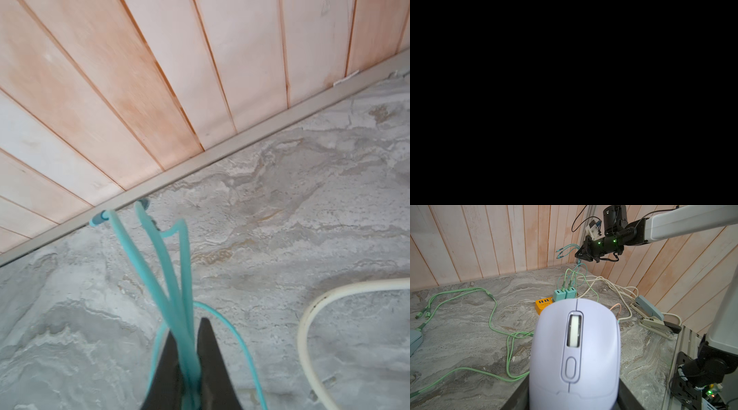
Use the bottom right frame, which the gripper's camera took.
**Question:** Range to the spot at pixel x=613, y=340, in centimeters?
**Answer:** roughly 7 centimeters

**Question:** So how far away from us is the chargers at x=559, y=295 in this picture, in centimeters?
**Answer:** roughly 40 centimeters

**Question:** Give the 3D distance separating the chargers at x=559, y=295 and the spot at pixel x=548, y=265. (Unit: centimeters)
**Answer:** roughly 40 centimeters

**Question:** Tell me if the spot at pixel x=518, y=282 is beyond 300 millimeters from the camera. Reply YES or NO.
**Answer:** YES

